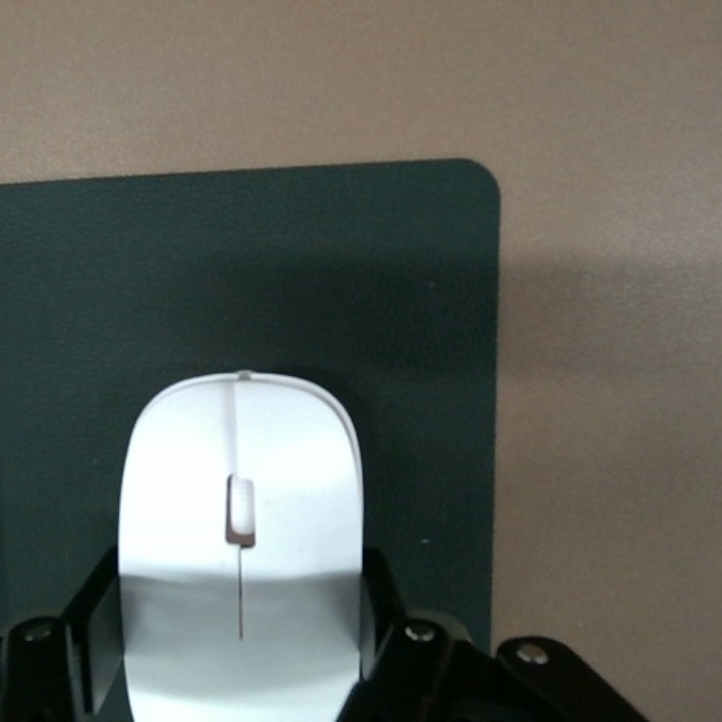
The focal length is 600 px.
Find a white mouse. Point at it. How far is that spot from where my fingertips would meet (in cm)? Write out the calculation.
Where the fingertips would meet: at (244, 597), depth ≈ 16.4 cm
White mouse: at (240, 528), depth ≈ 14.2 cm
Forward = object depth − fingertip depth = 14.2 − 16.4 = -2.2 cm
Right of the fingertips ≈ 0.1 cm
Down from the fingertips ≈ -2.5 cm
Distance = √(forward² + right² + down²) = √((-2.2)² + 0.1² + (-2.5)²) = 3.3 cm
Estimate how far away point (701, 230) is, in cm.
15.6
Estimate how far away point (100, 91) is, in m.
0.154
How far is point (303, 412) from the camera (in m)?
0.140
